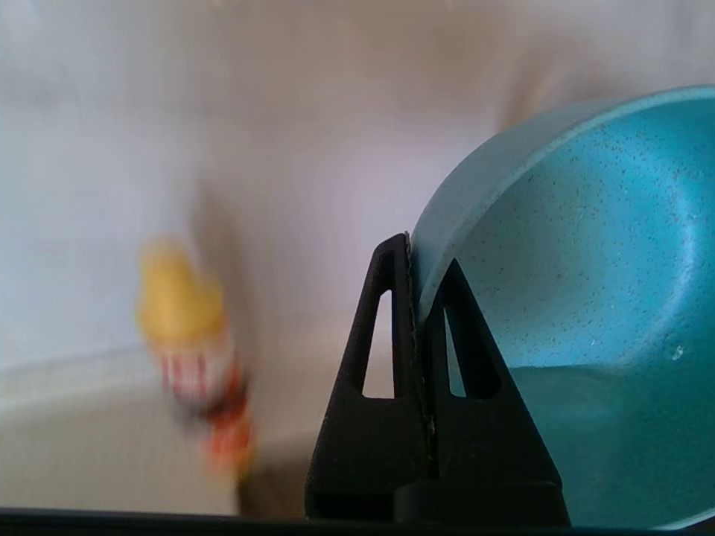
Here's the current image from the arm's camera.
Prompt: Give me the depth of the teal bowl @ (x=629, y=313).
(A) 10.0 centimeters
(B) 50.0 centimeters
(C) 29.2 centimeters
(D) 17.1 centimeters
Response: (D) 17.1 centimeters

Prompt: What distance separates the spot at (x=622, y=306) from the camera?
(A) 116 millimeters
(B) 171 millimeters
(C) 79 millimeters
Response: (B) 171 millimeters

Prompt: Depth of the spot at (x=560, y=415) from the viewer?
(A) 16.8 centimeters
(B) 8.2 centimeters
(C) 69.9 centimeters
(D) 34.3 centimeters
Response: (A) 16.8 centimeters

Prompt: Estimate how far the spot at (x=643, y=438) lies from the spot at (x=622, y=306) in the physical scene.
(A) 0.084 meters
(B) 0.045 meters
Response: (B) 0.045 meters

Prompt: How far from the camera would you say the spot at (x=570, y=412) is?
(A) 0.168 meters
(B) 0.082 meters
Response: (A) 0.168 meters

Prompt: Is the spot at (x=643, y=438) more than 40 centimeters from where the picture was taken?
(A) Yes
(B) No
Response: (B) No

